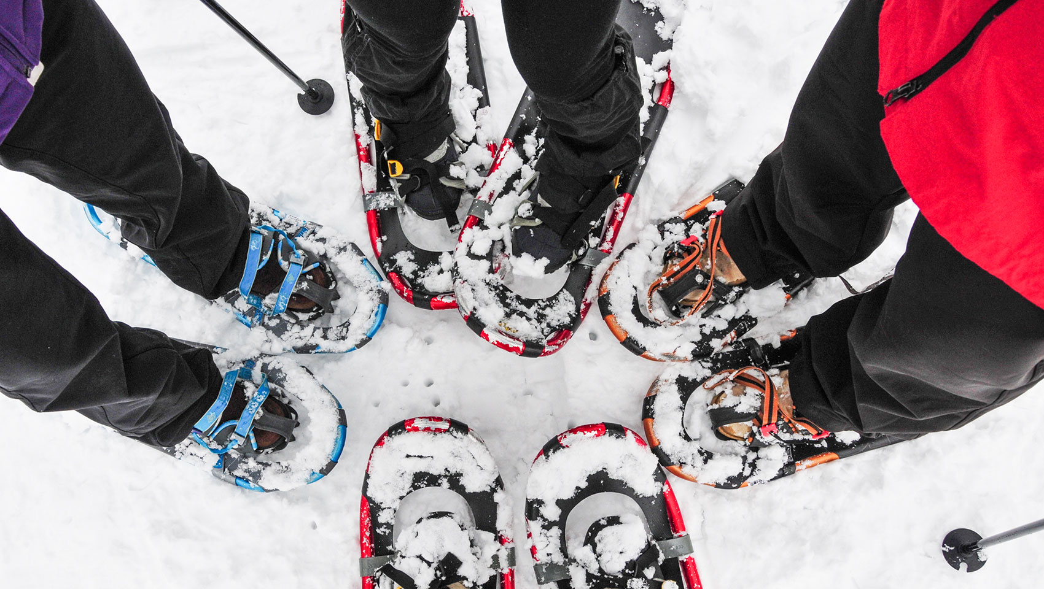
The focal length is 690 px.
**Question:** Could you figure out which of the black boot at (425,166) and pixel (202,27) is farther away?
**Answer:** pixel (202,27)

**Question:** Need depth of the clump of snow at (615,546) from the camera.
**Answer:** roughly 99.6cm

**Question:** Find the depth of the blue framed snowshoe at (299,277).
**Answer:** roughly 104.2cm

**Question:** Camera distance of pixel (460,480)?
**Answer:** roughly 104.6cm

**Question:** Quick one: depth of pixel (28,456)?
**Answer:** roughly 113.8cm

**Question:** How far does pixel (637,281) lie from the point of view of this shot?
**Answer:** roughly 107.6cm

